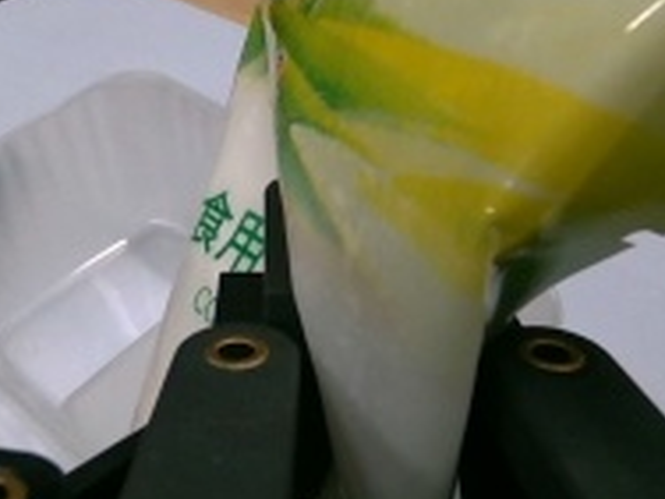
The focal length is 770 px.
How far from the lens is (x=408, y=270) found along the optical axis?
3.08 inches

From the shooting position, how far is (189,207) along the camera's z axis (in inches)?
15.67

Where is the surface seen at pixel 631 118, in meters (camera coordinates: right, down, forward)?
(0.026, -0.011, 0.067)

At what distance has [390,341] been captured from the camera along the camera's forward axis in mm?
77

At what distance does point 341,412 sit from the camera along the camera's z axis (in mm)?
79

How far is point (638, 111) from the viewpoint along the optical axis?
6.7 cm

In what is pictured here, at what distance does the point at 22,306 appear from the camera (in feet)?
1.214

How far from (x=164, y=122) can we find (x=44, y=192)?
6.6 centimetres

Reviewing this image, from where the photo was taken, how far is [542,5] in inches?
2.83

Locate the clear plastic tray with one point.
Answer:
(65, 249)

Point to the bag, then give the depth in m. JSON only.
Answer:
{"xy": [521, 115], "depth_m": 0.072}

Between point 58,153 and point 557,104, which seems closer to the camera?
point 557,104

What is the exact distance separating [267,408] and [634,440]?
0.030 metres

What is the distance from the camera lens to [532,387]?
0.072m

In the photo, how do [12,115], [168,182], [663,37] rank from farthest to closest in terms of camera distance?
1. [12,115]
2. [168,182]
3. [663,37]

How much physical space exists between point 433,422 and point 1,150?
29.9 centimetres

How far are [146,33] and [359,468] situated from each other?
21.04 inches

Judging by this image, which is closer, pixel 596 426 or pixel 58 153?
pixel 596 426

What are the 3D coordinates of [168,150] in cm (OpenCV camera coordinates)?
(-8.2, -4.9, 37.7)
